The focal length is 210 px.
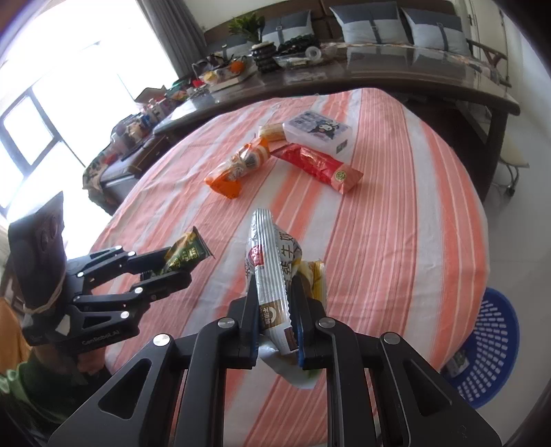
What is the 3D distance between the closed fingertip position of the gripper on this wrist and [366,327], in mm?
80

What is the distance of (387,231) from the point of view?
177mm

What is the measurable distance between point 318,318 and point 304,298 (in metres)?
0.014

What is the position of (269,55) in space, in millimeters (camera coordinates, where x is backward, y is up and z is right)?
(-612, 654, -17)

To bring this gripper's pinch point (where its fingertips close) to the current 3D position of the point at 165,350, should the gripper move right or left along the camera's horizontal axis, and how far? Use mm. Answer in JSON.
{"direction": "left", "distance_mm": 38}

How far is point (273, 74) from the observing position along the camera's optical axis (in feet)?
2.012

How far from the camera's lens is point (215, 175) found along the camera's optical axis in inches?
10.50

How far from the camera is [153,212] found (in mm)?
339

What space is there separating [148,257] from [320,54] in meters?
0.722

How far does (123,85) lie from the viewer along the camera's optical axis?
172.1 centimetres

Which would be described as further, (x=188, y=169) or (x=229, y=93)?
(x=229, y=93)

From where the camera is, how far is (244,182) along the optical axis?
293 millimetres

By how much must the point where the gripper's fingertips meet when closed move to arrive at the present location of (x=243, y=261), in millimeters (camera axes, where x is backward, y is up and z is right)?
(-85, 2, -32)

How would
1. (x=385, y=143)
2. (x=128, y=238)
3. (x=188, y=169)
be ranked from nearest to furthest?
(x=385, y=143) → (x=128, y=238) → (x=188, y=169)

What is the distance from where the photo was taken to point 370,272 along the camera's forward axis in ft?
0.535

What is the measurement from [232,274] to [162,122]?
863 millimetres

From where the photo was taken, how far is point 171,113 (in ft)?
2.563

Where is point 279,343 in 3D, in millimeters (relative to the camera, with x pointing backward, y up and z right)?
(-84, -51, 3)

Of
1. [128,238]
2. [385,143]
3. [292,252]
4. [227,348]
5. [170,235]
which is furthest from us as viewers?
[128,238]

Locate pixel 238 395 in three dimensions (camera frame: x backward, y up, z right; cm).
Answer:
(-13.3, -13.8, -2.9)

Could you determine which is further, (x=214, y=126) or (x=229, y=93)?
(x=229, y=93)

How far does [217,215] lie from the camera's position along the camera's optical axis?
0.271m

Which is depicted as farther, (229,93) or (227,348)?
(229,93)

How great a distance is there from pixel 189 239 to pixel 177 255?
16mm

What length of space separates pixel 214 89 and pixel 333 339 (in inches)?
36.89

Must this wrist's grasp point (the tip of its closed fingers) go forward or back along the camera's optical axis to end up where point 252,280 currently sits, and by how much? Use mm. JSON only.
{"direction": "back", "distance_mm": 26}

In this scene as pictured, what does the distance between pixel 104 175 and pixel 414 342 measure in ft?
4.872
